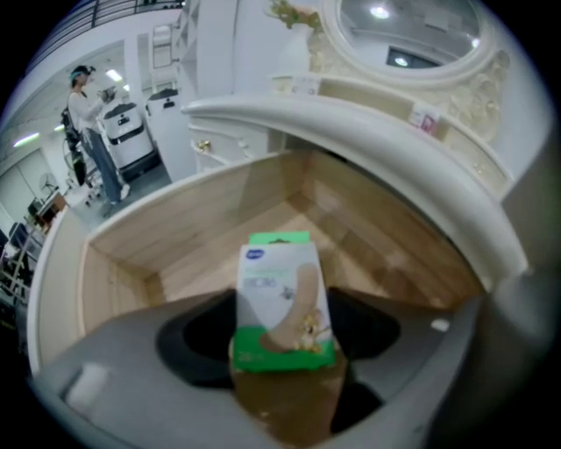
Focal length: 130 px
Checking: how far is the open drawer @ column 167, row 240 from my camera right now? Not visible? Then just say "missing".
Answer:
10.1 cm
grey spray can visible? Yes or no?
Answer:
No
